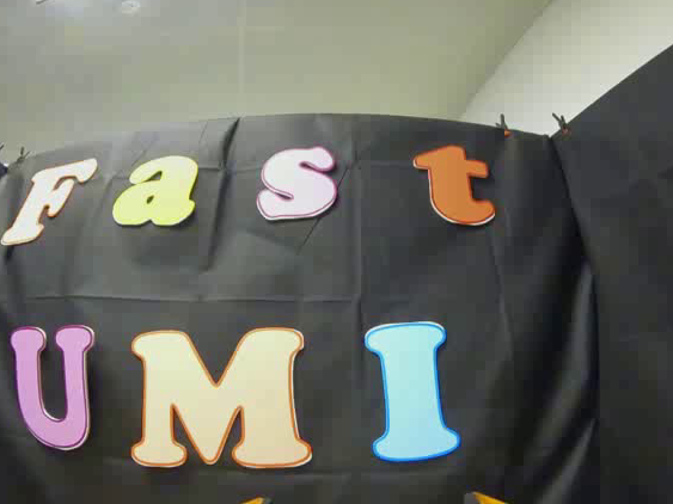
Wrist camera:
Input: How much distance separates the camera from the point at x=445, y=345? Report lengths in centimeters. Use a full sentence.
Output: The camera sees the point at x=445, y=345 at a depth of 72.8 cm.
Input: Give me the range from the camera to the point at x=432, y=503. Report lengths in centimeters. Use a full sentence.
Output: The depth of the point at x=432, y=503 is 55.9 cm.
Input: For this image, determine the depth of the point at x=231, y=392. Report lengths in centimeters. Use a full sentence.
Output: The z-distance from the camera to the point at x=231, y=392 is 66.7 cm.
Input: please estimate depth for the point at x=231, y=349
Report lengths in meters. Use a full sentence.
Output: The range from the camera to the point at x=231, y=349 is 0.710 m.
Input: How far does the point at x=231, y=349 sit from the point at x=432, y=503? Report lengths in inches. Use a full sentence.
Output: The Euclidean distance from the point at x=432, y=503 to the point at x=231, y=349 measures 20.8 in.
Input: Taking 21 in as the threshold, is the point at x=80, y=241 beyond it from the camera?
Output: Yes.
